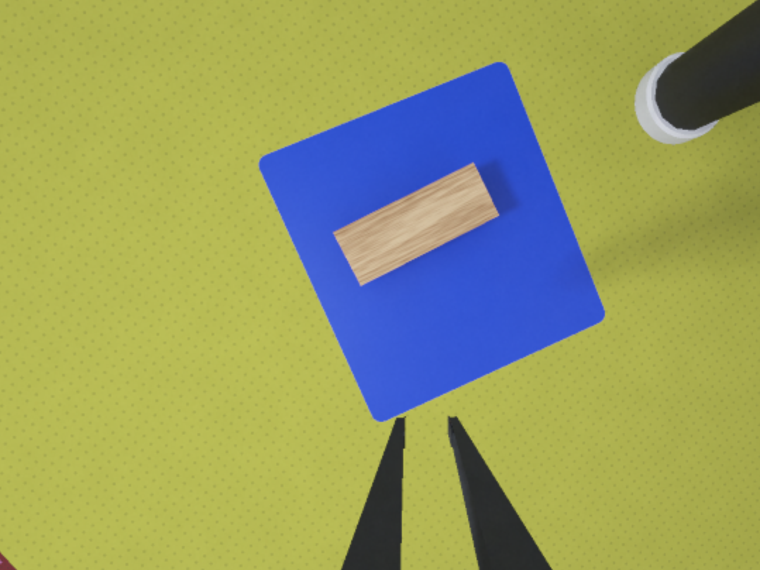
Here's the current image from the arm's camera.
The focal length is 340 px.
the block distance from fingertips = 19.4 centimetres.
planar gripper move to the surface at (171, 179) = 24.5 centimetres left; 16.1 centimetres up.
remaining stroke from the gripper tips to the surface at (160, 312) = 18.5 centimetres.
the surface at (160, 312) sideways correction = 26.0 centimetres left.
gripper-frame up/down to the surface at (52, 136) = 20.1 centimetres up.
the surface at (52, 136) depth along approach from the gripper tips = 18.6 centimetres.
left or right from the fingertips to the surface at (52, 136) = Left.
